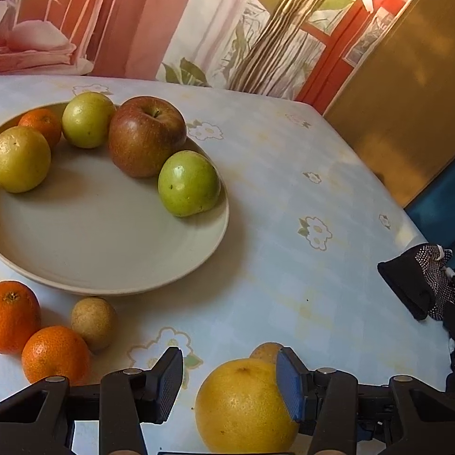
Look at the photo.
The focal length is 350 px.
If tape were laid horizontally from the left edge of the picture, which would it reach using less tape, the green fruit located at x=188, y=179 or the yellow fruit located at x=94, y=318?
The yellow fruit
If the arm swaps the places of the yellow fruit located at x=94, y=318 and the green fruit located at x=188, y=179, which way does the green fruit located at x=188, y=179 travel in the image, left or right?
Left
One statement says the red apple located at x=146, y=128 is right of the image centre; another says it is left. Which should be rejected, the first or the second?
The first
